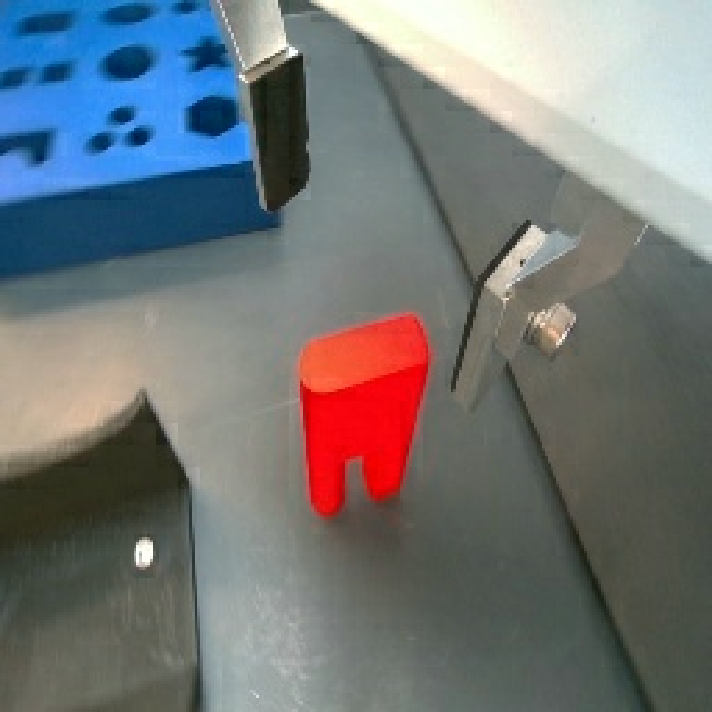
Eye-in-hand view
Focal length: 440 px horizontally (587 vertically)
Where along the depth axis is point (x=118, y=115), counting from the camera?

0.330 metres

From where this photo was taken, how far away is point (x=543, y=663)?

0.215 metres

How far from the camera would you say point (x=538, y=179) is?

0.293 metres

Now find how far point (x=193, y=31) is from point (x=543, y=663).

0.438 metres

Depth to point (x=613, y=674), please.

0.214 metres

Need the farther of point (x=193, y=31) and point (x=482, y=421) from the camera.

point (x=193, y=31)

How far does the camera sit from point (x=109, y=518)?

0.234 metres

